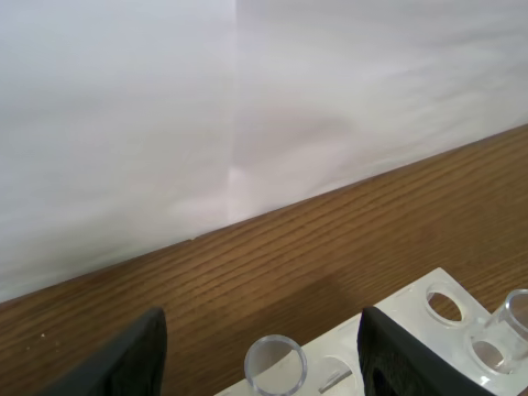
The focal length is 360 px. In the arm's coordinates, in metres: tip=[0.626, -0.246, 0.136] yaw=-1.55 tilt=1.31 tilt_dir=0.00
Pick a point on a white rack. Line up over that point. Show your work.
White rack: at (413, 306)
Going straight down, the gripper lands: below the image
Error right in the image ≈ 0.065 m
Error up in the image ≈ 0.039 m
Image right, in the arm's axes = (cos(yaw), sin(yaw)) = (cos(-1.55), sin(-1.55)) = (0.021, -1.000)
Image up, in the arm's axes = (-sin(yaw), cos(yaw)) = (1.000, 0.021)
Move = error right * image right + error up * image up = 0.065 * (0.021, -1.000) + 0.039 * (1.000, 0.021) = (0.040, -0.064) m
Target = tip + move = (0.626, -0.246) + (0.040, -0.064) = (0.666, -0.310) m
Length of the move = sqrt(0.040^2 + (-0.064)^2) = 0.075 m
Lined up before moving (within 0.02 m)? 0.075 >= 0.02, so no
